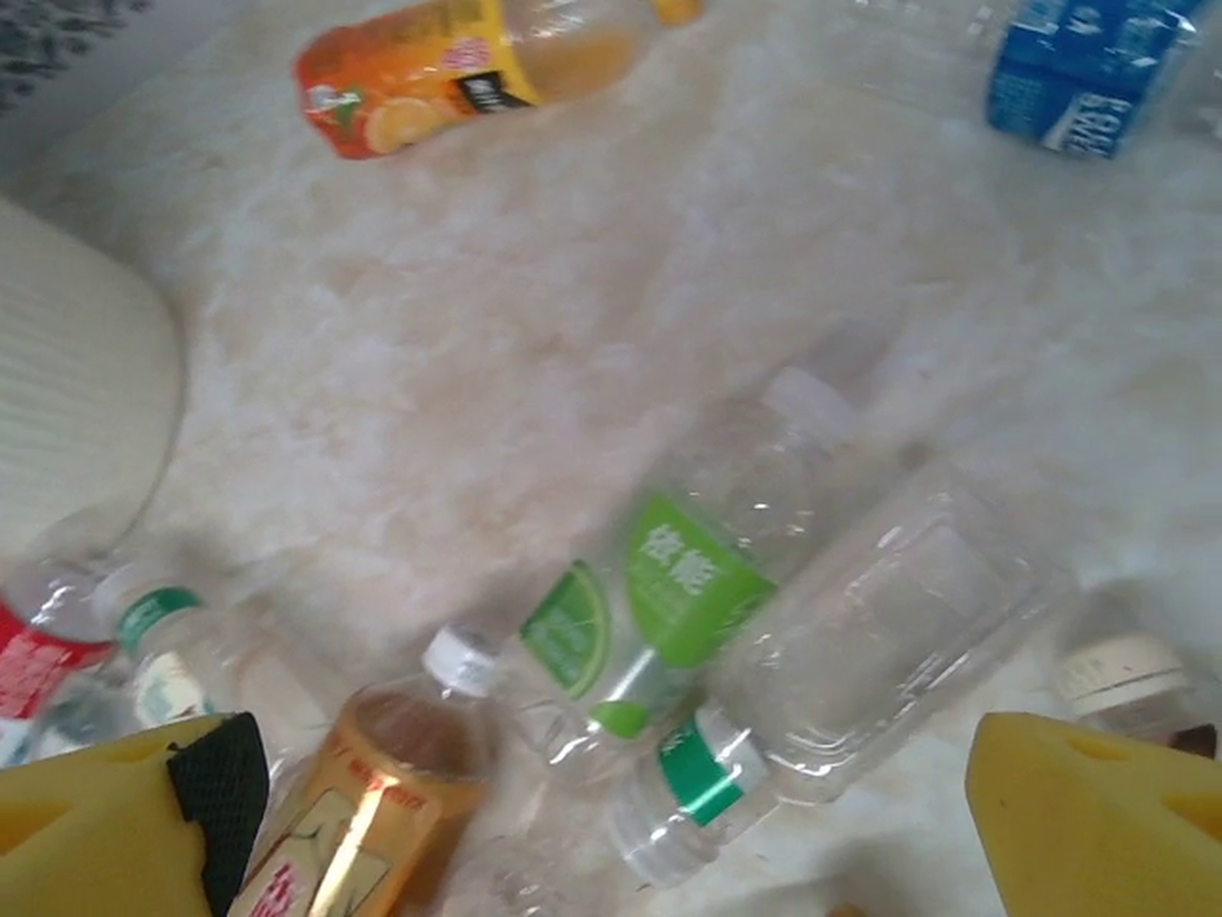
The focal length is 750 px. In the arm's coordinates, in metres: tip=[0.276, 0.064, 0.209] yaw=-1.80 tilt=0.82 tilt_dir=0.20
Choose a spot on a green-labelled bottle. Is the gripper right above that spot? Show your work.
Green-labelled bottle: pixel (659, 593)
Where the gripper would land: (820, 704)
Error right in the image ≈ -0.046 m
Error up in the image ≈ 0.035 m
Image right, in the arm's axes = (cos(yaw), sin(yaw)) = (cos(-1.80), sin(-1.80)) = (-0.227, -0.974)
Image up, in the arm's axes = (-sin(yaw), cos(yaw)) = (0.974, -0.227)
Move = error right * image right + error up * image up = -0.046 * (-0.227, -0.974) + 0.035 * (0.974, -0.227) = (0.045, 0.037) m
New position = tip + move = (0.276, 0.064) + (0.045, 0.037) = (0.321, 0.101) m
Distance to move = sqrt(0.045^2 + 0.037^2) = 0.058 m
Lined up (within 0.02 m)? 0.058 >= 0.02, so no
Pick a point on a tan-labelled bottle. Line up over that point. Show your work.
Tan-labelled bottle: pixel (363, 812)
Where the gripper would land: (820, 704)
Error right in the image ≈ -0.158 m
Error up in the image ≈ -0.037 m
Image right, in the arm's axes = (cos(yaw), sin(yaw)) = (cos(-1.80), sin(-1.80)) = (-0.227, -0.974)
Image up, in the arm's axes = (-sin(yaw), cos(yaw)) = (0.974, -0.227)
Move = error right * image right + error up * image up = -0.158 * (-0.227, -0.974) + (-0.037) * (0.974, -0.227) = (0.000, 0.162) m
New position = tip + move = (0.276, 0.064) + (0.000, 0.162) = (0.276, 0.226) m
Distance to move = sqrt(0.000^2 + 0.162^2) = 0.162 m
Lined up before moving (within 0.02 m)? 0.162 >= 0.02, so no
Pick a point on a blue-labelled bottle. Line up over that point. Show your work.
Blue-labelled bottle: pixel (1081, 75)
Where the gripper would land: (820, 704)
Error right in the image ≈ 0.099 m
Error up in the image ≈ 0.192 m
Image right, in the arm's axes = (cos(yaw), sin(yaw)) = (cos(-1.80), sin(-1.80)) = (-0.227, -0.974)
Image up, in the arm's axes = (-sin(yaw), cos(yaw)) = (0.974, -0.227)
Move = error right * image right + error up * image up = 0.099 * (-0.227, -0.974) + 0.192 * (0.974, -0.227) = (0.165, -0.140) m
New position = tip + move = (0.276, 0.064) + (0.165, -0.140) = (0.441, -0.076) m
Distance to move = sqrt(0.165^2 + (-0.140)^2) = 0.216 m
Lined up before moving (within 0.02 m)? 0.216 >= 0.02, so no
